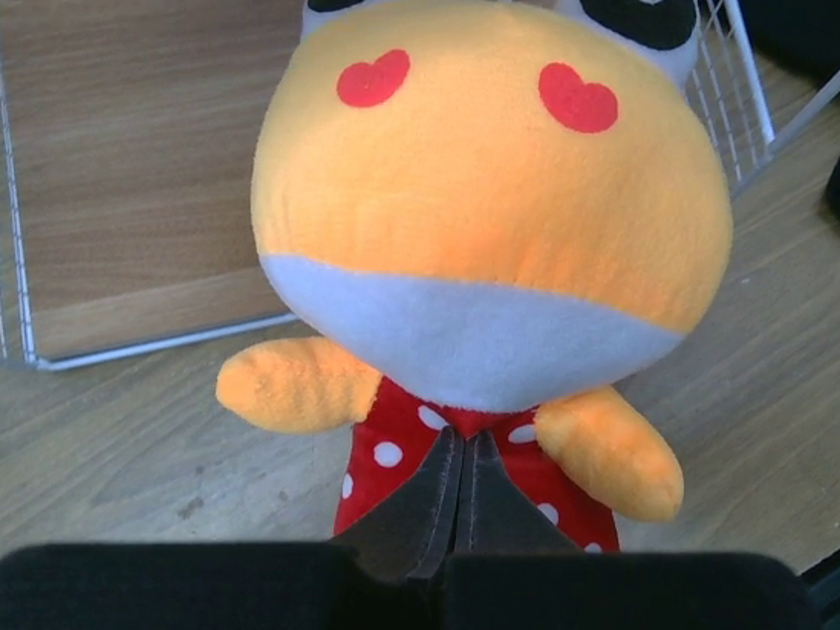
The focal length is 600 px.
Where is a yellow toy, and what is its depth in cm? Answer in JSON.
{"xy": [491, 210], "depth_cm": 10.8}
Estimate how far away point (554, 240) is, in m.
0.112
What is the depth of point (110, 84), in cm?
26.6
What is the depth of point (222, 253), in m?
0.258
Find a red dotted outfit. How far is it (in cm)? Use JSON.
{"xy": [395, 438], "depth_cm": 14.4}
